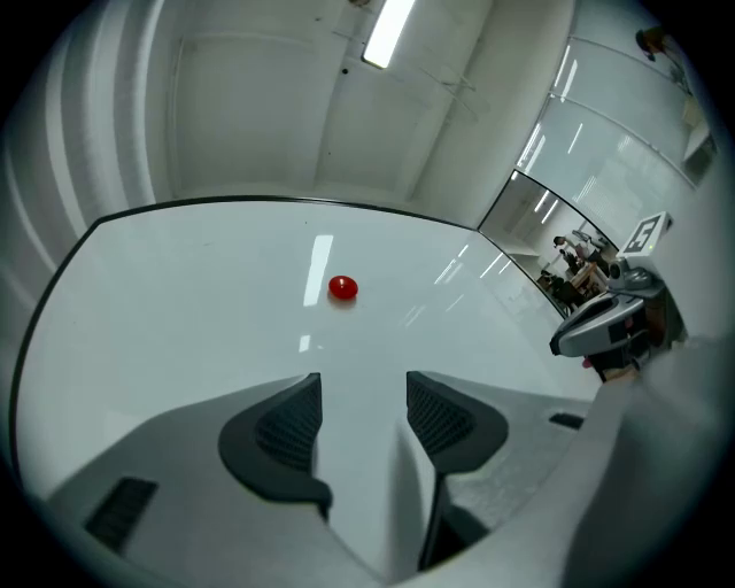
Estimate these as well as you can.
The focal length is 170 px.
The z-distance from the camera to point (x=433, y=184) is 239.8cm.
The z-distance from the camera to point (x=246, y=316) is 13.2cm.
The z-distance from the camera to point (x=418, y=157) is 217.1cm.
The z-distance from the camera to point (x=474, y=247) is 49.4cm.
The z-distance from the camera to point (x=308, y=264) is 19.8cm.
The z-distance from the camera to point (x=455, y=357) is 17.3cm.
